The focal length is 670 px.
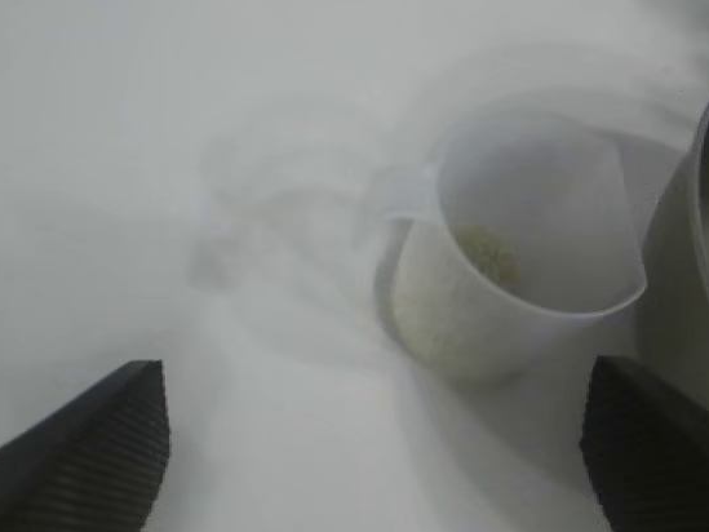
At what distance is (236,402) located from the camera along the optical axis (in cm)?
22.3

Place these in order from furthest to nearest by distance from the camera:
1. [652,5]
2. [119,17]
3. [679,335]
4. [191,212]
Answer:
[652,5] → [119,17] → [191,212] → [679,335]

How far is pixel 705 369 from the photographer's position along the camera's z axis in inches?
6.80

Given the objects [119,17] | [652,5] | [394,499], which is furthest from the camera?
[652,5]

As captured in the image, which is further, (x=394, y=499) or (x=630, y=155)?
(x=630, y=155)

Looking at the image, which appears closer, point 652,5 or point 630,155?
point 630,155

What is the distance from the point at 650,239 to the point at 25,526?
0.201 metres

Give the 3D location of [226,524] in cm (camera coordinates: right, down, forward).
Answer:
(-3.8, 7.7, 20.5)

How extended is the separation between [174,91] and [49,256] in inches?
3.47

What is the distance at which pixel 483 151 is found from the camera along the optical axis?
0.732ft

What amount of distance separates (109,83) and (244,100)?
0.179 feet

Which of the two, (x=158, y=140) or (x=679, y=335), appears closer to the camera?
(x=679, y=335)

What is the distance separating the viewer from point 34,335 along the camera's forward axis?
224 millimetres

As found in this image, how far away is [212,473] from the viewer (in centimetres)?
21.1

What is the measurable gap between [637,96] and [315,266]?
0.194 meters

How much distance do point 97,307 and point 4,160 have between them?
7.2cm

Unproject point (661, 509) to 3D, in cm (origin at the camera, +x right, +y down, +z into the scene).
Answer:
(4.4, 3.5, 9.6)

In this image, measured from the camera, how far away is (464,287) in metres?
0.182

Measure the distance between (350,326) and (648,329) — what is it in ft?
0.330

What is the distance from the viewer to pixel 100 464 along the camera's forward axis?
3.90 inches

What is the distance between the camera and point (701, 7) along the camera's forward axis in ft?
1.228

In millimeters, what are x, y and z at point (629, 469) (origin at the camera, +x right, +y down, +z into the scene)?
(43, 32, 105)

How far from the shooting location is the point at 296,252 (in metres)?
0.253
